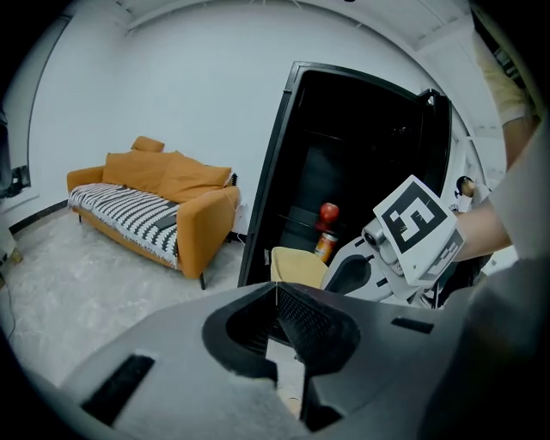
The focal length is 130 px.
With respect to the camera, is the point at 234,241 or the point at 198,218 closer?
the point at 198,218

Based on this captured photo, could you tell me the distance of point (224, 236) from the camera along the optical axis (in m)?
0.93

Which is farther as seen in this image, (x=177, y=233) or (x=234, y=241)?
(x=234, y=241)

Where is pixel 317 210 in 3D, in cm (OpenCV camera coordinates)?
(19.4, -4.0, 58.2)

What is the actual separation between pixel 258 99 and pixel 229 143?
398 mm

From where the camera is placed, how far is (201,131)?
33.54 inches

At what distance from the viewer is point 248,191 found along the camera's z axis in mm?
1003

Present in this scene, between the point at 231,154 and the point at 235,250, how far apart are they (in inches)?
31.86

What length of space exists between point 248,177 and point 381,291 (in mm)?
995

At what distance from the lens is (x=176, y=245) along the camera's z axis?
1.560ft

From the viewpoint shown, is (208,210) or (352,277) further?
(208,210)

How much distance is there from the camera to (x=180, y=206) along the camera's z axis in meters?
0.42

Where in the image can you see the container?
[296,267]

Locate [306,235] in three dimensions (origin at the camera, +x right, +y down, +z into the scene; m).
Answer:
(0.153, 0.076, 0.629)

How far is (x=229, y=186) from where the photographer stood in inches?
37.35

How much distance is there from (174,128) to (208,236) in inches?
43.29

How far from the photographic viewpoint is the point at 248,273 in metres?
0.41

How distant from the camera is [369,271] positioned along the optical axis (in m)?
0.14
